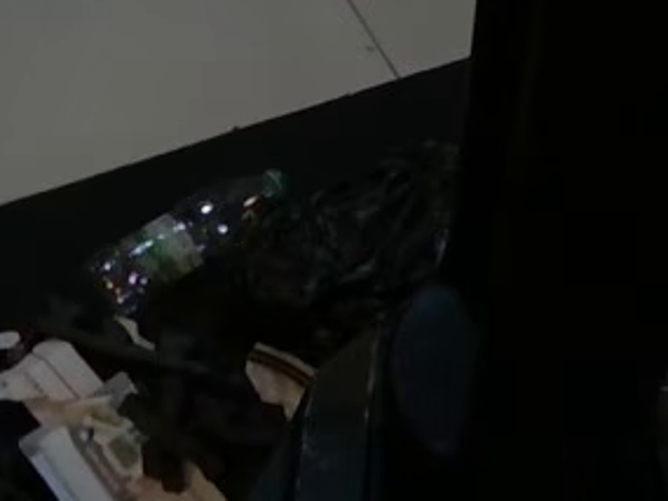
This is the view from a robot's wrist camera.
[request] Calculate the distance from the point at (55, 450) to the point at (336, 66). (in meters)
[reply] The direct distance between the point at (55, 450) and the point at (336, 66) works out to 0.433 meters.
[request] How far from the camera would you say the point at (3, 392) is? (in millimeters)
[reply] Along the camera's viewing axis, the point at (3, 392) is 679 millimeters out.
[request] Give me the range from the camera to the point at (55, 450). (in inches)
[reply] In camera coordinates, the point at (55, 450) has a depth of 25.8 inches.
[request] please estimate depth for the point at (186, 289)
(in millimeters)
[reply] The point at (186, 289) lies at roughly 705 millimeters from the camera.
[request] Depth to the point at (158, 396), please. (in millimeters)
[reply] The distance from the camera to the point at (158, 396) is 660 millimeters.
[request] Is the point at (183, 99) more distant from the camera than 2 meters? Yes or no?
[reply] no
